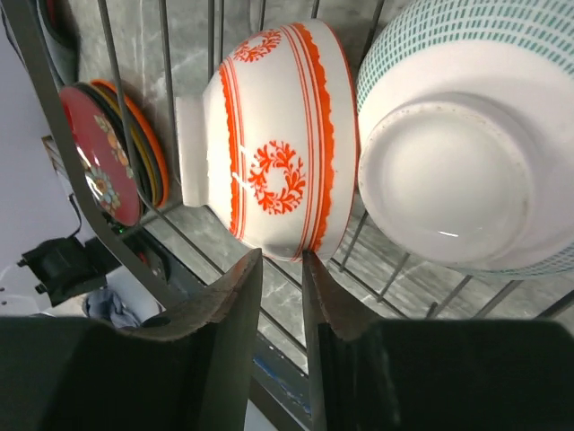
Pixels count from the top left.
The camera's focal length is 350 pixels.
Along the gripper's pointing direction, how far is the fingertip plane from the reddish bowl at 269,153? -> About 1.8 centimetres.
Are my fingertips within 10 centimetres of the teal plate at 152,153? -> No.
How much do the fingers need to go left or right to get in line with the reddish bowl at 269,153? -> Left: 0.4 centimetres.
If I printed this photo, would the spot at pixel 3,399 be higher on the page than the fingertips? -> No.
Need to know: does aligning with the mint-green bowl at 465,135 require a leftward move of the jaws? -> No.
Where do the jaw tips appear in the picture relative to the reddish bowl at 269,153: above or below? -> Below.
